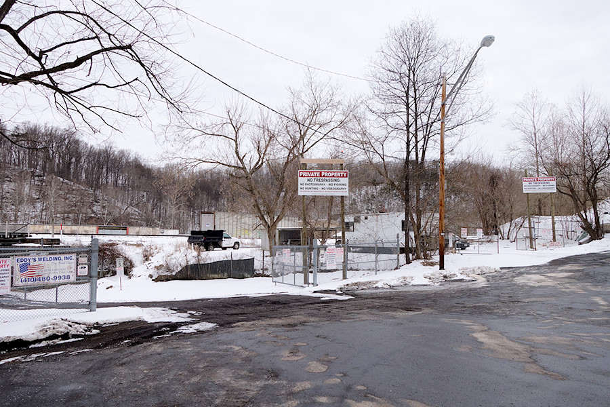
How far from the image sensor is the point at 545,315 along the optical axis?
30.0 feet

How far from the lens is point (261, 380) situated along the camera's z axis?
4.81 meters

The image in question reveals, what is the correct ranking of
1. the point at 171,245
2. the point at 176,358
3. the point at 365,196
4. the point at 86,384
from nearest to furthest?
the point at 86,384
the point at 176,358
the point at 171,245
the point at 365,196

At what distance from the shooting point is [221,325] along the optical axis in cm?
848

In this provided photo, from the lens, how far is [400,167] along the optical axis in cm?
2416

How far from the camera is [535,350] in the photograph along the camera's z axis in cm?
607

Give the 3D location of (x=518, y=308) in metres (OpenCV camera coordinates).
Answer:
(5.31, 2.62, 10.04)

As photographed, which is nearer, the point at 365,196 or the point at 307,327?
the point at 307,327

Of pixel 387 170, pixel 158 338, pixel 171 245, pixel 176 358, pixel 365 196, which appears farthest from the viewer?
pixel 365 196

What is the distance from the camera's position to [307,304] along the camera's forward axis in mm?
11766

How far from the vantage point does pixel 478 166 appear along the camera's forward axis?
168ft

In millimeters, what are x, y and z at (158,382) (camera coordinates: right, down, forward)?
(-1739, 2125, 4777)

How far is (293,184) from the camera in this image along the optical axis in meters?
29.5

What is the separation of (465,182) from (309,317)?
65.2ft

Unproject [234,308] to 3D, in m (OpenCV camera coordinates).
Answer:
(-1.94, 2.92, 11.17)

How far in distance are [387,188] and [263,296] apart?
19736 millimetres

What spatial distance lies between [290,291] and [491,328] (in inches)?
378

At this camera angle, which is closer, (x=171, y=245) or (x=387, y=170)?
(x=387, y=170)

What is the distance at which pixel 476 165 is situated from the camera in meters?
45.6

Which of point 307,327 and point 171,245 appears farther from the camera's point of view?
point 171,245

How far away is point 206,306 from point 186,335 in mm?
4523

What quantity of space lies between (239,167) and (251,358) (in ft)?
75.6

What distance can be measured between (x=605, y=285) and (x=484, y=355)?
11.3 meters
